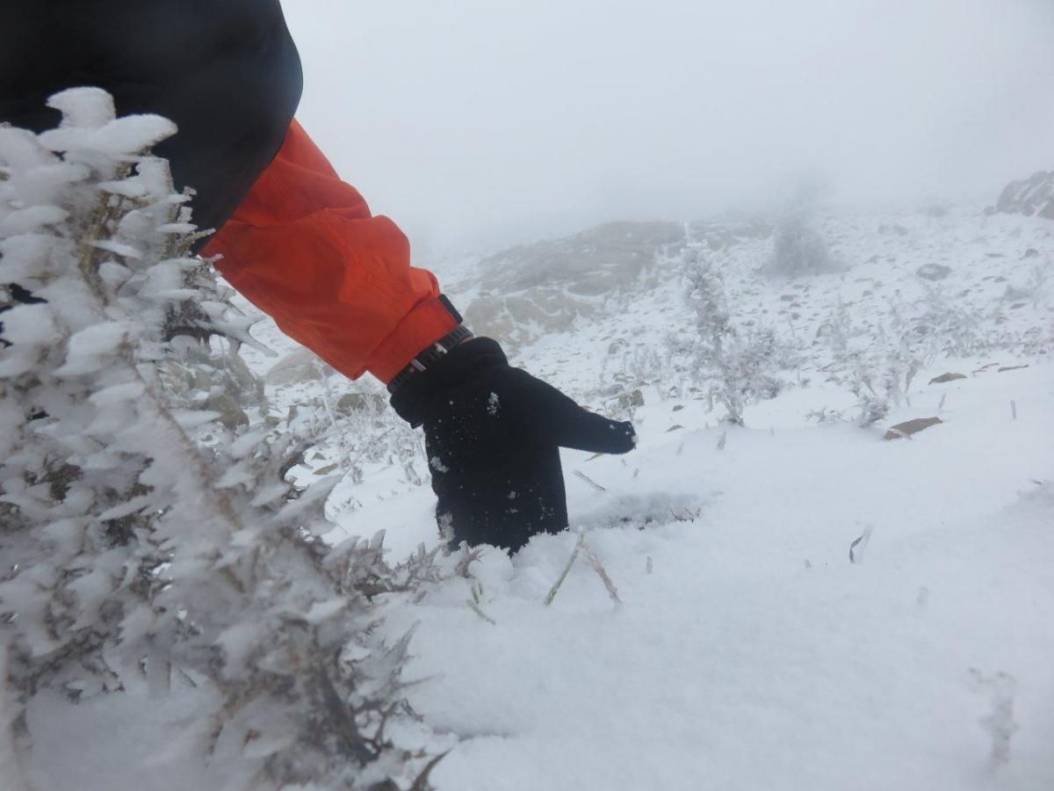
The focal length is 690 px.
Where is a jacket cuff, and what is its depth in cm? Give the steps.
Position in the image: (412, 337)
Edges: (372, 373), (449, 304)
Apparent size = sqrt((449 - 372)**2 + (373 - 304)**2) = 103 px
Real size ~ 10.5 cm
Distance from the camera = focal length * real size / apparent size = 690 * 10.5 / 103 = 70.3 cm
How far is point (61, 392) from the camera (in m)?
0.26
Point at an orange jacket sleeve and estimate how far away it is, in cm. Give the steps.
Position in the image: (330, 265)
Edges: (254, 184), (415, 354)
Apparent size = sqrt((415 - 254)**2 + (354 - 184)**2) = 234 px
Real size ~ 23.1 cm
Distance from the camera = focal length * real size / apparent size = 690 * 23.1 / 234 = 68.1 cm
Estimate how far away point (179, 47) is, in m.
0.46
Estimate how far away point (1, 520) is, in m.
0.29
